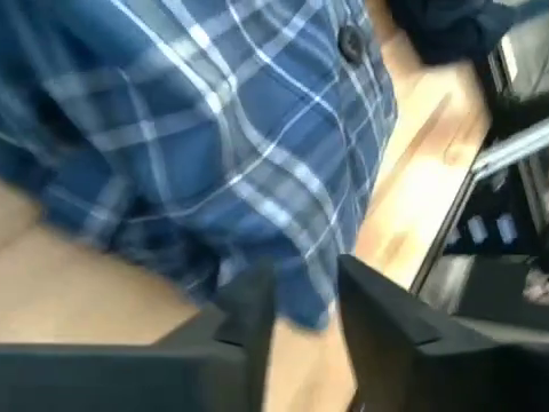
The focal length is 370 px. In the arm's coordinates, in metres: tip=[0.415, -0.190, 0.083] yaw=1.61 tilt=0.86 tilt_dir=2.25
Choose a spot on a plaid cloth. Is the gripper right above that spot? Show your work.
Plaid cloth: pixel (177, 116)
Spot straight below the gripper: (176, 267)
Offset right in the image: about -0.030 m
Offset up in the image: about 0.048 m
Image right, in the arm's axes = (cos(yaw), sin(yaw)) = (cos(1.61), sin(1.61)) = (-0.039, 0.999)
Image up, in the arm's axes = (-sin(yaw), cos(yaw)) = (-0.999, -0.039)
Move = offset right * image right + offset up * image up = -0.030 * (-0.039, 0.999) + 0.048 * (-0.999, -0.039) = (-0.047, -0.032) m
New position = tip + move = (0.415, -0.190) + (-0.047, -0.032) = (0.368, -0.222) m
Distance to move = sqrt((-0.047)^2 + (-0.032)^2) = 0.057 m
Lined up (within 0.02 m)? 0.057 >= 0.02, so no
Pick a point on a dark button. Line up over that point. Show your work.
Dark button: pixel (350, 44)
Spot straight below the gripper: (176, 267)
Offset right in the image: about 0.057 m
Offset up in the image: about 0.106 m
Image right, in the arm's axes = (cos(yaw), sin(yaw)) = (cos(1.61), sin(1.61)) = (-0.039, 0.999)
Image up, in the arm's axes = (-sin(yaw), cos(yaw)) = (-0.999, -0.039)
Move = offset right * image right + offset up * image up = 0.057 * (-0.039, 0.999) + 0.106 * (-0.999, -0.039) = (-0.108, 0.053) m
New position = tip + move = (0.415, -0.190) + (-0.108, 0.053) = (0.307, -0.137) m
Distance to move = sqrt((-0.108)^2 + 0.053^2) = 0.120 m
Lined up before moving (within 0.02 m)? 0.120 >= 0.02, so no
